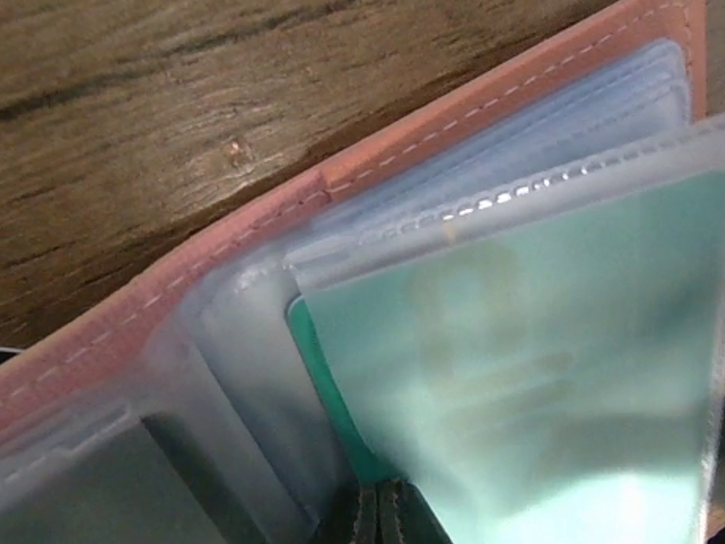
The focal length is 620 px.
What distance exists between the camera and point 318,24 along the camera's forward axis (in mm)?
64

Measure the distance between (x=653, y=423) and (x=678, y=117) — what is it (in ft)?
0.167

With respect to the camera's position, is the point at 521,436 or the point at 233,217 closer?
the point at 233,217

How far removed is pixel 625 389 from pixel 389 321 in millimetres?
43

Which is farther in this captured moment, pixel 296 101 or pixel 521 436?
pixel 521 436

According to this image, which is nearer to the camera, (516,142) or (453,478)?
(516,142)

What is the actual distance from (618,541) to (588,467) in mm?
29

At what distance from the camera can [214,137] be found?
0.064 meters

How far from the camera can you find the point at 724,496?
4.28 inches

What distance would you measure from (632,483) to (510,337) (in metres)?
0.049

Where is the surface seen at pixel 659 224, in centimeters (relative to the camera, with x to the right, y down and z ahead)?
(3.7, -0.6, 7.7)

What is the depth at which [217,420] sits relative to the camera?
0.066 m

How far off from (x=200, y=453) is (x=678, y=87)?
0.071 metres

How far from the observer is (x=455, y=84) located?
0.244ft

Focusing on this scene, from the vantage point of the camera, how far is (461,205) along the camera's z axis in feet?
0.224

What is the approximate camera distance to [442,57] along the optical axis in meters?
0.072

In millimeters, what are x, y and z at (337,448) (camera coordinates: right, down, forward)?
(-3, 23, 81)

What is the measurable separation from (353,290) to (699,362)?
6.0 centimetres

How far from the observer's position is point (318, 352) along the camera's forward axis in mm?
72

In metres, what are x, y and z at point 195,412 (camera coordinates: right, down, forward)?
(-0.017, 0.014, 0.063)

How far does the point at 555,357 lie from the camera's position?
8.4cm
